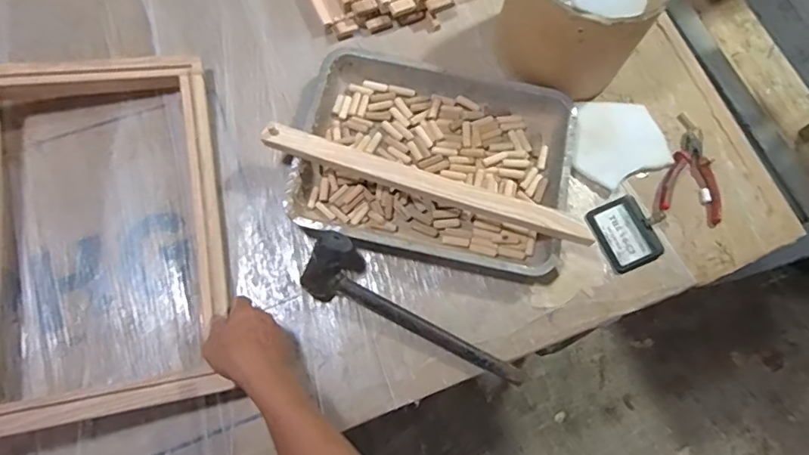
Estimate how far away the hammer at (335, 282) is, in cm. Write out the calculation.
Opposite edges: (322, 231), (521, 383)
Physical size across the line of sight ≈ 33.0 cm
Size in the image = √((521 - 322)² + (383 - 231)²) = 250 px
Focal length ≈ 510 px
Depth = focal length · physical size / size in the image = 510 · 33.0 / 250 = 67.3 cm
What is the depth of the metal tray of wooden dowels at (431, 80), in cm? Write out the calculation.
Opposite edges: (292, 124), (568, 184)
Physical size across the line of sight ≈ 41.7 cm
Size in the image = √((568 - 292)² + (184 - 124)²) = 282 px
Depth = focal length · physical size / size in the image = 510 · 41.7 / 282 = 75.4 cm
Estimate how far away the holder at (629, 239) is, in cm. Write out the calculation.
Opposite edges: (607, 202), (641, 265)
Physical size across the line of sight ≈ 10.7 cm
Size in the image = √((641 - 607)² + (265 - 202)²) = 72 px
Depth = focal length · physical size / size in the image = 510 · 10.7 / 72 = 75.8 cm
